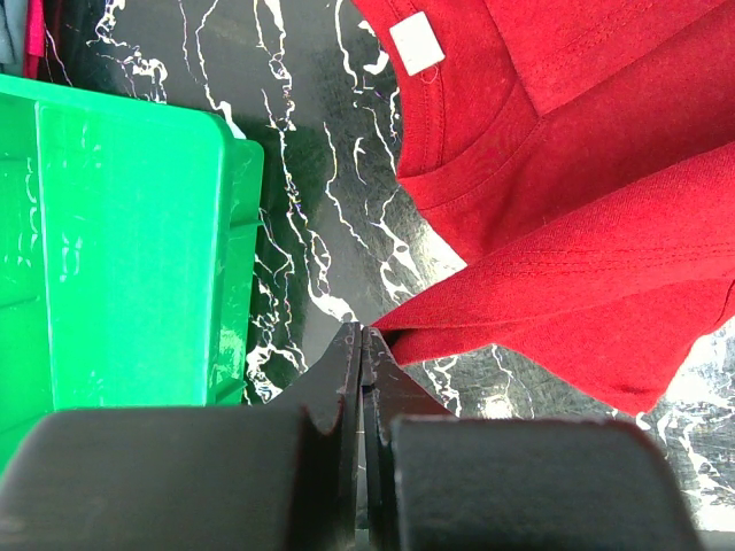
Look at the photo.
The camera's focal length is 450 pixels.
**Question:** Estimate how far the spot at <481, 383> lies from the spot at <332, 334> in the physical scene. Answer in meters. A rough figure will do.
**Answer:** about 0.10 meters

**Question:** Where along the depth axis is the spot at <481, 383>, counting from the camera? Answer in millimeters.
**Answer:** about 276 millimeters

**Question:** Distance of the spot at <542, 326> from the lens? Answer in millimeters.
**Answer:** about 234 millimeters

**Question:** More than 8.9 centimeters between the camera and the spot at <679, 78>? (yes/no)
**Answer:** yes

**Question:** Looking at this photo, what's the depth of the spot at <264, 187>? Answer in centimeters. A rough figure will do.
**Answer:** about 30 centimeters

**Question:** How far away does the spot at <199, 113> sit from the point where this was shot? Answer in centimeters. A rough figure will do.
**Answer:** about 23 centimeters

